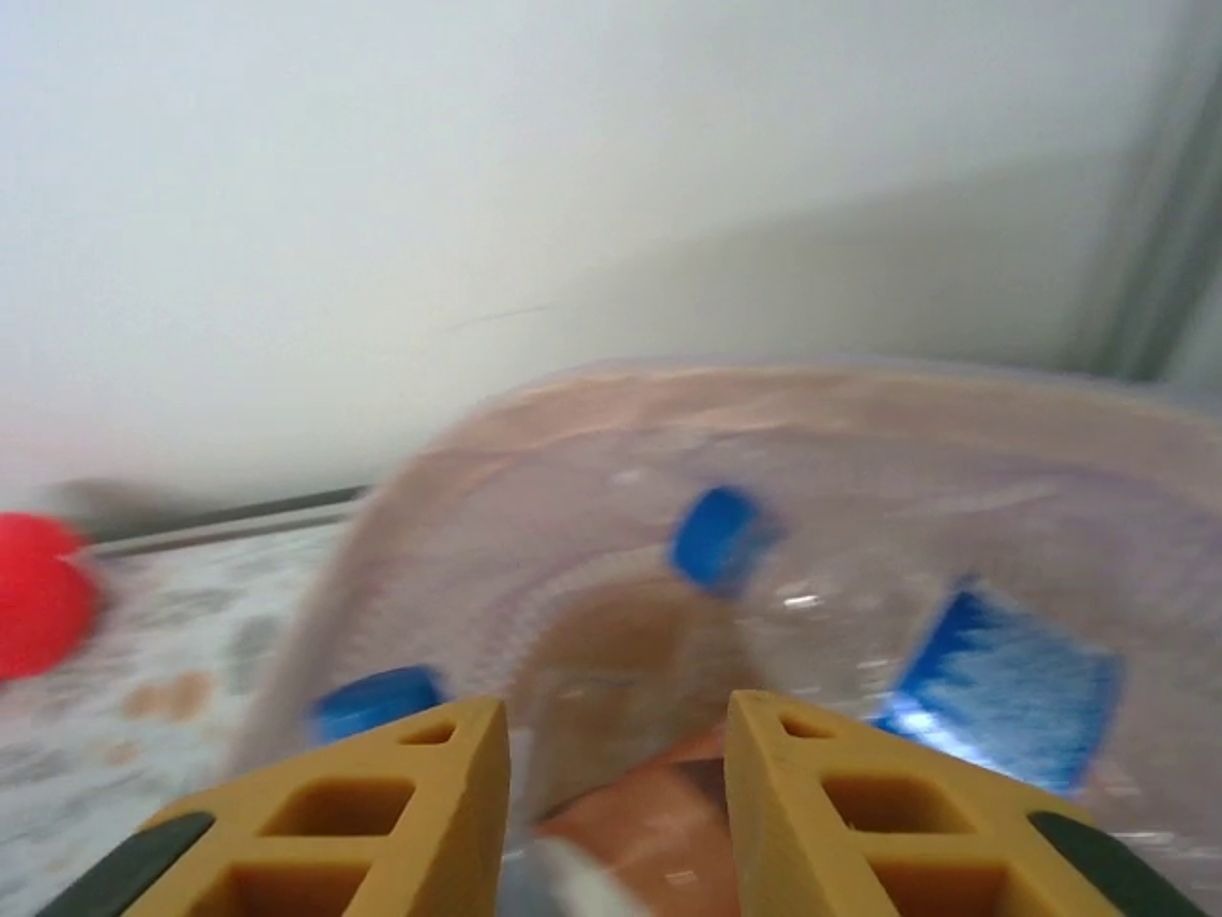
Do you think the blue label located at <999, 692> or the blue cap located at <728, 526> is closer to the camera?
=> blue label
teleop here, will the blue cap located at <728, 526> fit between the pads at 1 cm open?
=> no
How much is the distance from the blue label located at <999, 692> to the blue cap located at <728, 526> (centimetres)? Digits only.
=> 8
